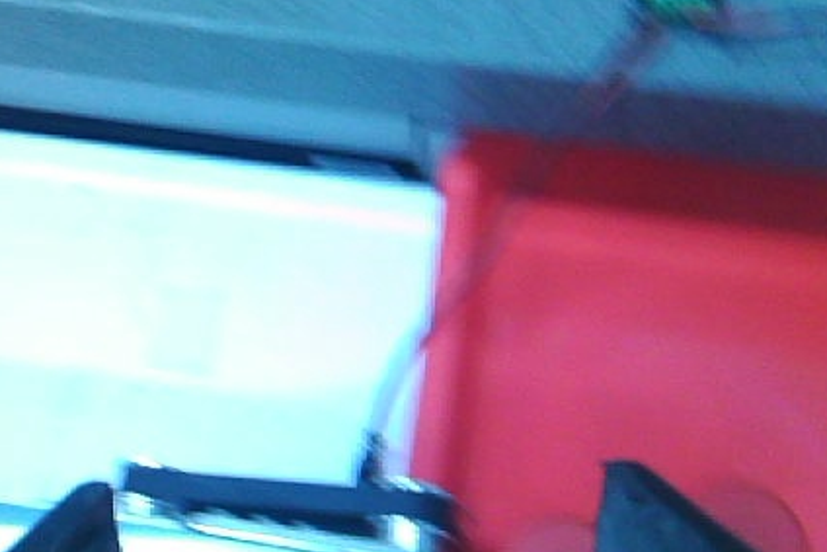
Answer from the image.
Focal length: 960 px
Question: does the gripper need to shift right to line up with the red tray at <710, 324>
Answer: yes

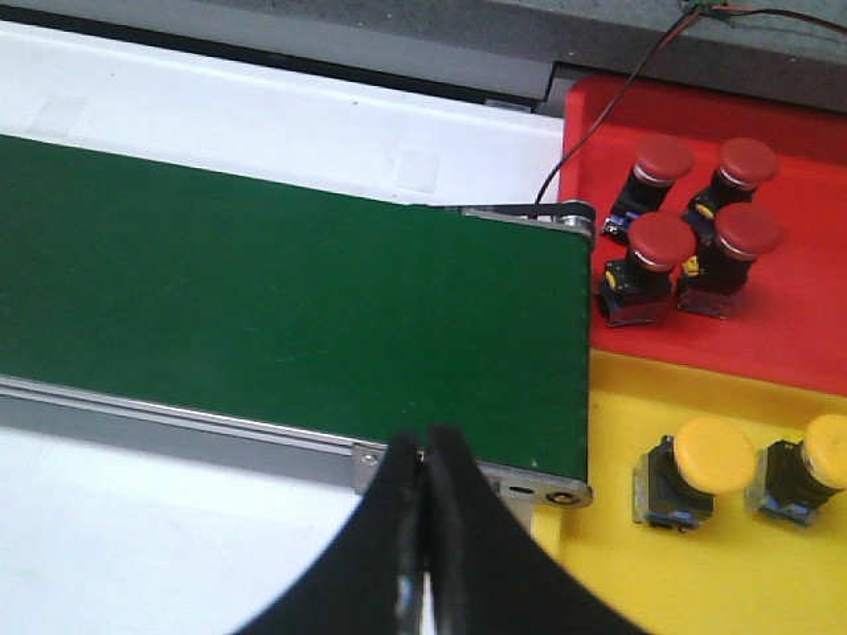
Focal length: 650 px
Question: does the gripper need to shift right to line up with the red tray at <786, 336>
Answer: yes

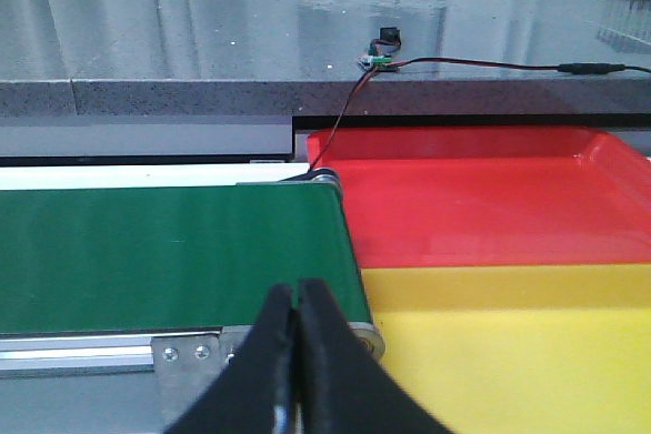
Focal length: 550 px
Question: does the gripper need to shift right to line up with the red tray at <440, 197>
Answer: yes

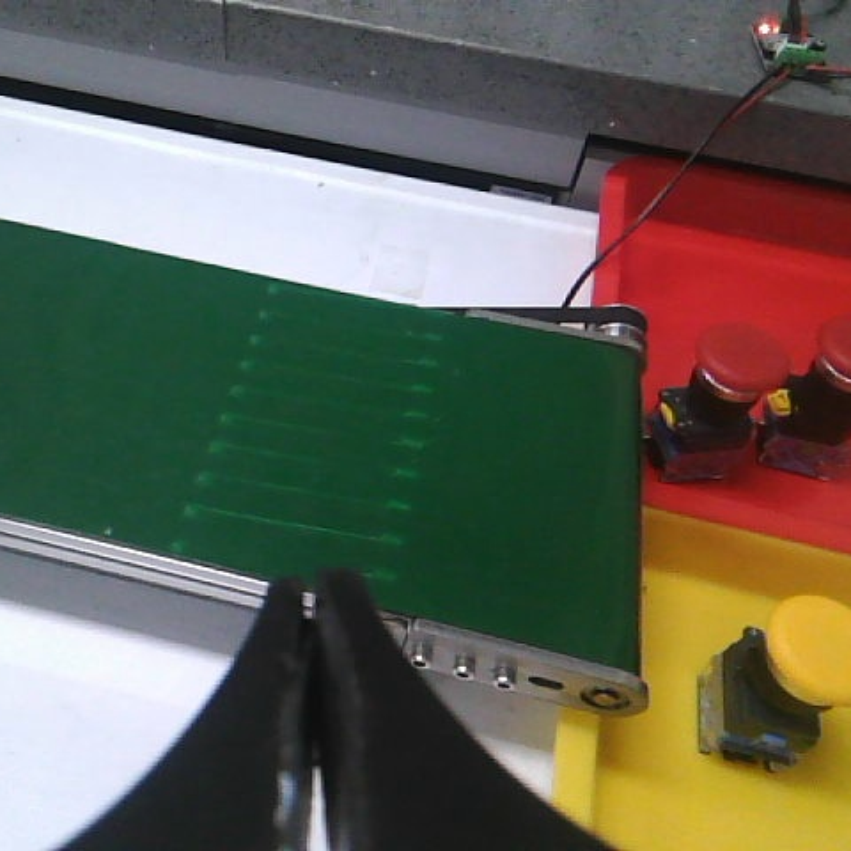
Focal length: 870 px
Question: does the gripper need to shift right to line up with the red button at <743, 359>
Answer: yes

